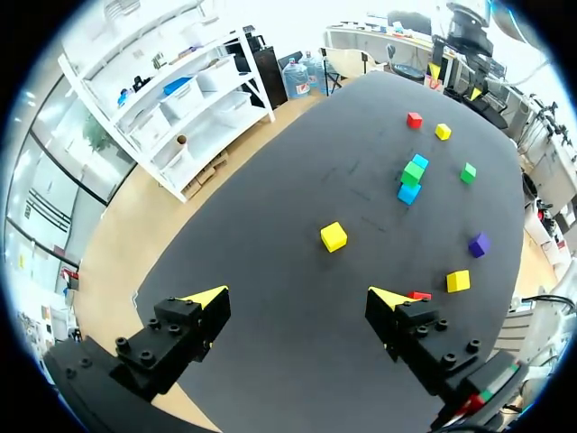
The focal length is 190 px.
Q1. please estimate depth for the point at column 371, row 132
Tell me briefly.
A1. The range from the camera to the point at column 371, row 132 is 396 millimetres.

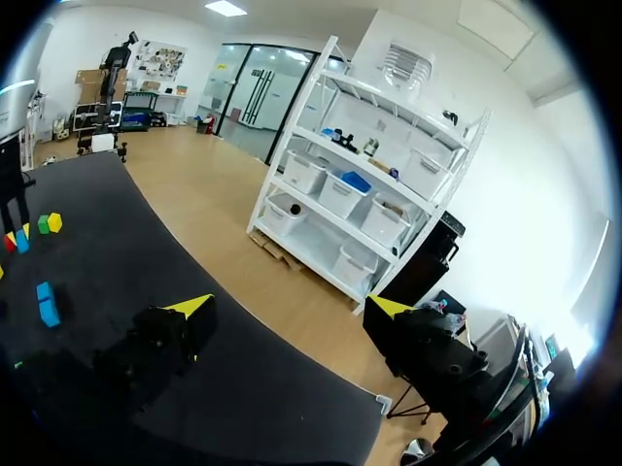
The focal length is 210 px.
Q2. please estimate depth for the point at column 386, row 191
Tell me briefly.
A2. The range from the camera to the point at column 386, row 191 is 1527 millimetres.

